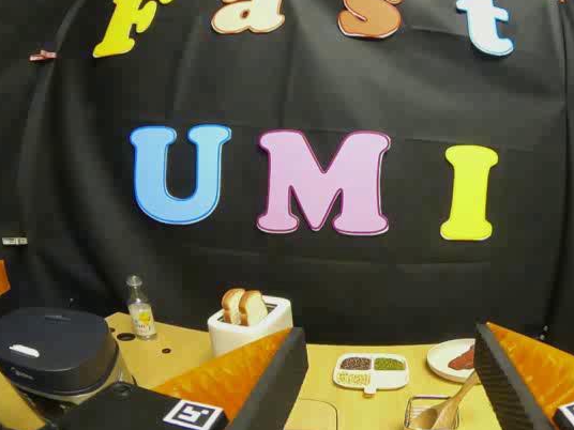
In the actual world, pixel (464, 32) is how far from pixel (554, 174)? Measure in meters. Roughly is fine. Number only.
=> 0.63
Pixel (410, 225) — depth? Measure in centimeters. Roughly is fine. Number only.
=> 91
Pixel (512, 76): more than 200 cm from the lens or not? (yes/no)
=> no
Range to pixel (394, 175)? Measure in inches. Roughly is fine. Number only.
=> 36
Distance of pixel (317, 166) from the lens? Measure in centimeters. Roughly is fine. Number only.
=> 93
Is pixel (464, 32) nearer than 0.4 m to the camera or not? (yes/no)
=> no
